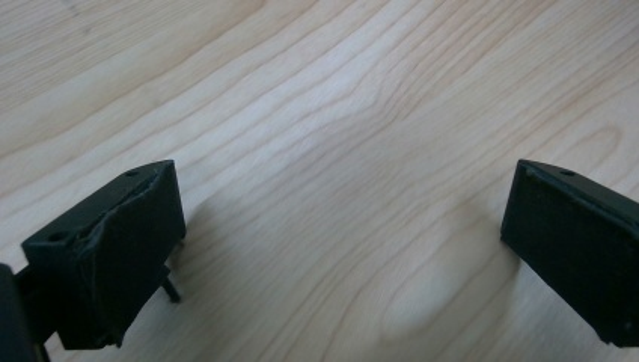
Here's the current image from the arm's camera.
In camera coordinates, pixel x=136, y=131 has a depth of 4 in.
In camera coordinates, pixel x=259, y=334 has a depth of 3 in.
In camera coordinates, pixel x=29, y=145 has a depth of 4 in.
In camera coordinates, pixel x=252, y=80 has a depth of 5 in.
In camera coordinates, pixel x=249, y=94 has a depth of 4 in.
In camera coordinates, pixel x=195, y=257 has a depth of 4 in.
